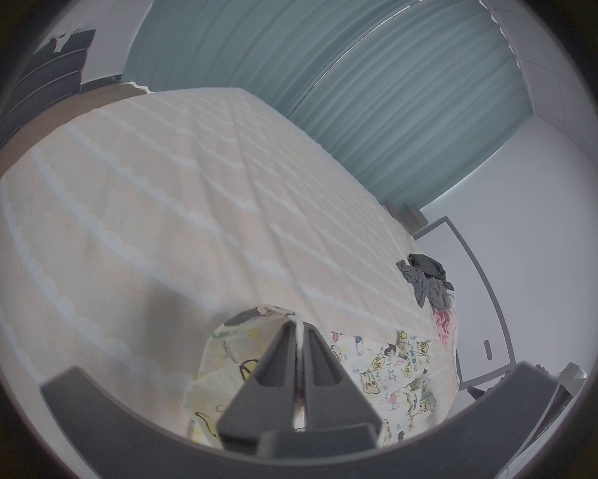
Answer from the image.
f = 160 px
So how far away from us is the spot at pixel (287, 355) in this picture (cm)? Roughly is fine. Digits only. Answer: 6
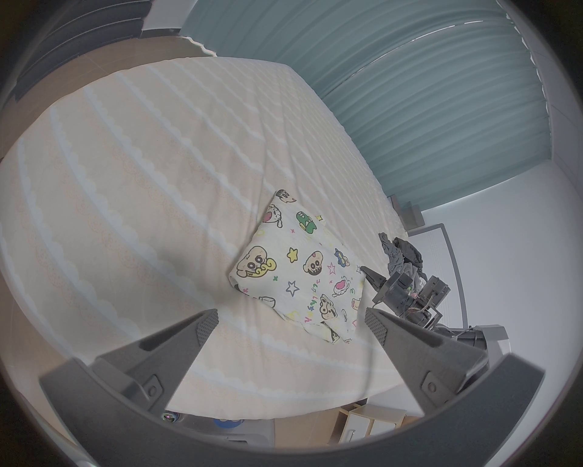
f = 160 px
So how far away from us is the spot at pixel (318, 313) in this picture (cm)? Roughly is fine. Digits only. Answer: 24
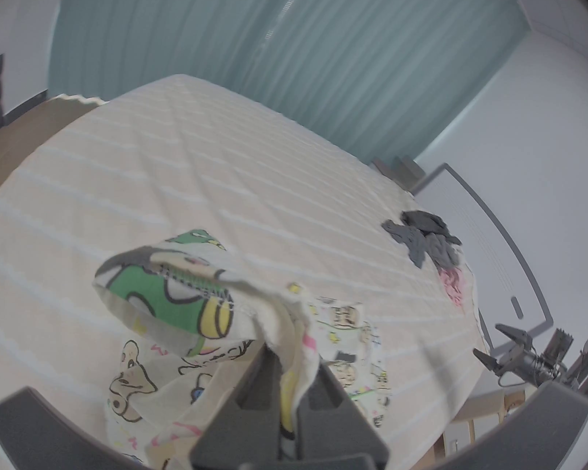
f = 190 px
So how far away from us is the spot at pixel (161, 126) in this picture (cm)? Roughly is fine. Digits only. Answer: 37
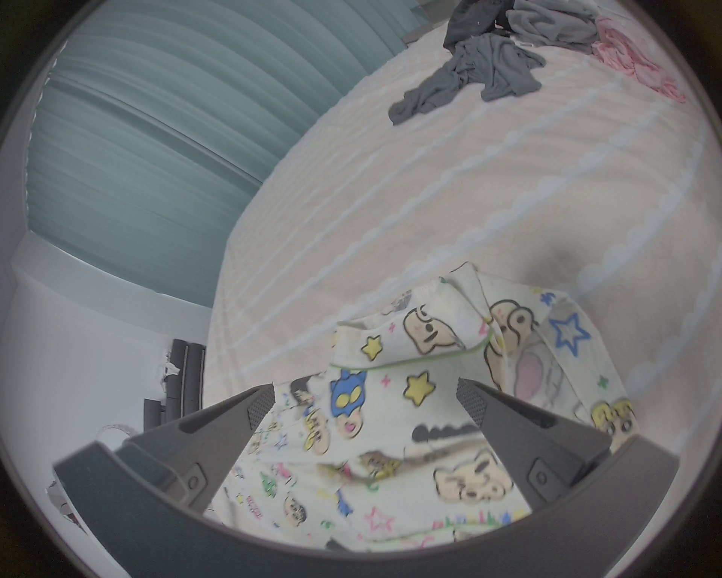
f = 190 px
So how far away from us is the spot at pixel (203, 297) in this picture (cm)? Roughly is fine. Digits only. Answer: 182
